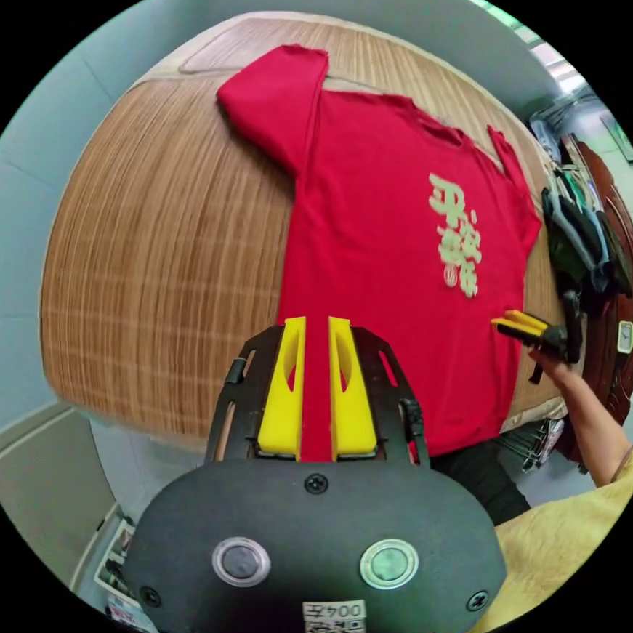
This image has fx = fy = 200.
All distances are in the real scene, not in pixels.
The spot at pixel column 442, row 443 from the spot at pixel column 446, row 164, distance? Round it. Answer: Around 51 cm.
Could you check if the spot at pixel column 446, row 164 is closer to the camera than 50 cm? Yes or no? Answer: yes
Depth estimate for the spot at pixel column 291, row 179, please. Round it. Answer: Its depth is about 24 cm.
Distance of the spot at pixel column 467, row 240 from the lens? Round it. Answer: 29 cm, roughly.
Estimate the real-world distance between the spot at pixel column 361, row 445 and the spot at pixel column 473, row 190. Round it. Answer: About 48 cm.
